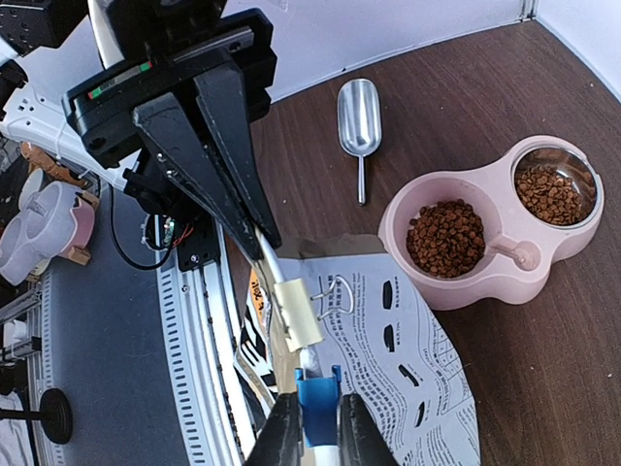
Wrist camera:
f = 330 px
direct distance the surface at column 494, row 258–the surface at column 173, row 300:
42.5 centimetres
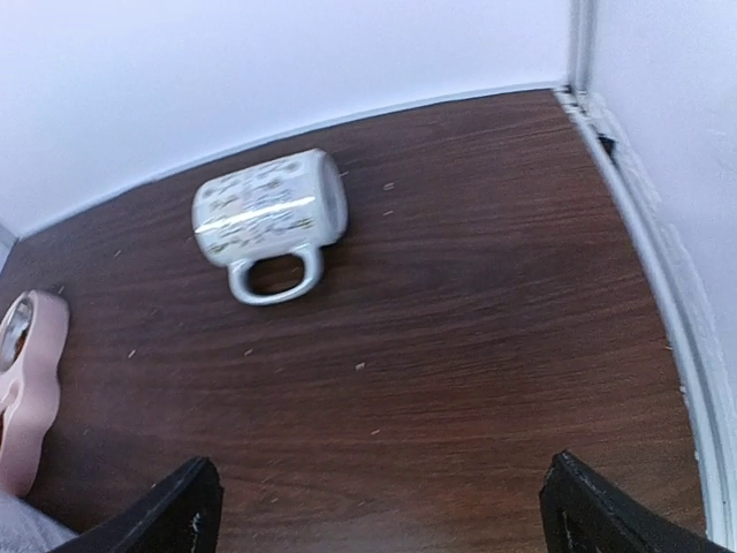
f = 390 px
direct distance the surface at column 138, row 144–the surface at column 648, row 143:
67.6 centimetres
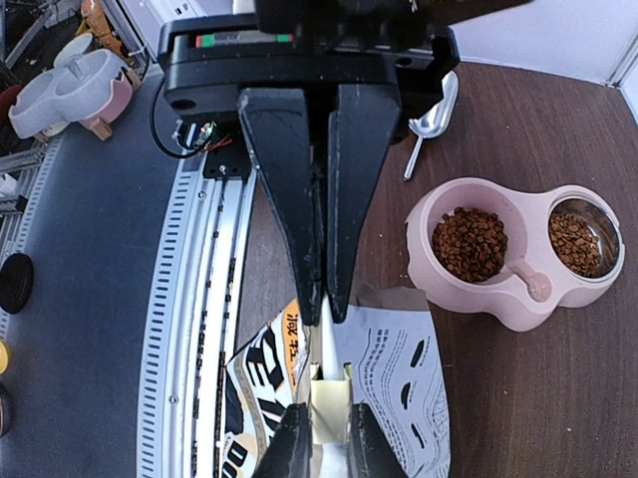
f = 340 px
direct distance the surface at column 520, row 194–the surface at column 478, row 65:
29.6 centimetres
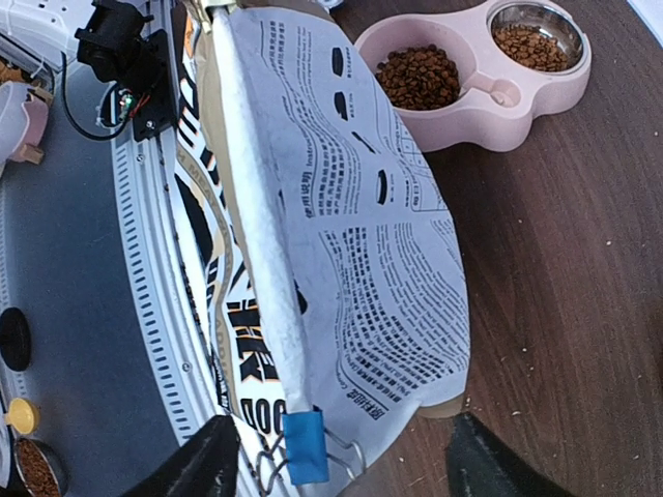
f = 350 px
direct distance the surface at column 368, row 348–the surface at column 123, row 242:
38.0 centimetres
